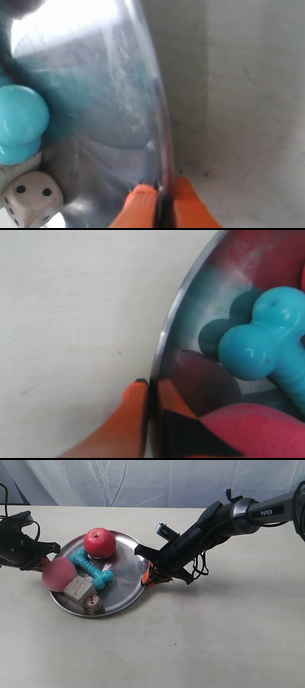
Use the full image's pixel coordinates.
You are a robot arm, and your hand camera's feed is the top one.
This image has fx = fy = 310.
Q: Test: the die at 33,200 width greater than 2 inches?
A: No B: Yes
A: A
